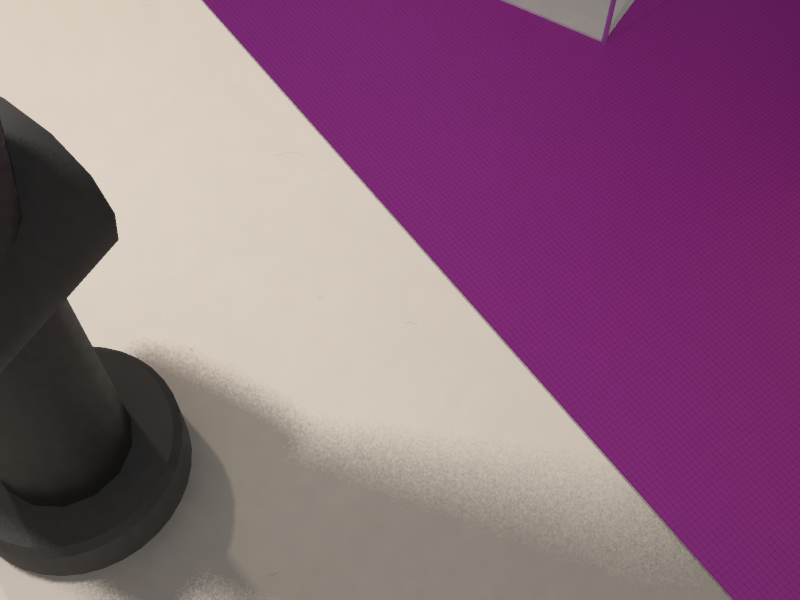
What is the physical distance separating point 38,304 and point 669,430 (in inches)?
53.75

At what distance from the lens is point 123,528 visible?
18.81 inches

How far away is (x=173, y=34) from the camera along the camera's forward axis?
71.2 cm

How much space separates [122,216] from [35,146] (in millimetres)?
284

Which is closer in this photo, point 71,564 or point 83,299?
point 71,564

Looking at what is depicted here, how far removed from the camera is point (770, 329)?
168.0 cm

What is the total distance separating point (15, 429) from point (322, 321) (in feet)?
0.688

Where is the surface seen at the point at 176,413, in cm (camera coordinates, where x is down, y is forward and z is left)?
(6.0, 51.1, 11.7)

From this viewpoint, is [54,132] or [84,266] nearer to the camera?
[84,266]

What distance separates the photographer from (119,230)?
0.616m

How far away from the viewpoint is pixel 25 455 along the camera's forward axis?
1.409ft

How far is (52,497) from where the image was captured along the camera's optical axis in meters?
0.471

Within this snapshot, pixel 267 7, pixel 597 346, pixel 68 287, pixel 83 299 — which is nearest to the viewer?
pixel 68 287

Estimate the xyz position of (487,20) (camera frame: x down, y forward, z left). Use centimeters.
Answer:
(-60.2, 209.9, -18.8)

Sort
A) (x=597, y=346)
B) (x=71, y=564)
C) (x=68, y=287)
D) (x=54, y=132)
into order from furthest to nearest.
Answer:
(x=597, y=346) > (x=54, y=132) > (x=71, y=564) > (x=68, y=287)

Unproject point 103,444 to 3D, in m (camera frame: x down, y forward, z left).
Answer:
(0.069, 0.464, 0.141)

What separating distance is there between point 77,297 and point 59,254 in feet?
0.809

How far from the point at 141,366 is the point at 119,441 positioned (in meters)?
0.055

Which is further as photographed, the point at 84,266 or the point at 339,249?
the point at 339,249

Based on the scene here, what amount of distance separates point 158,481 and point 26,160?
20.4cm

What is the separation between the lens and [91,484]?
0.476 metres

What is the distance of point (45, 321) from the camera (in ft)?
1.208

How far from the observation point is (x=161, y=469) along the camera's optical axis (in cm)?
49.2
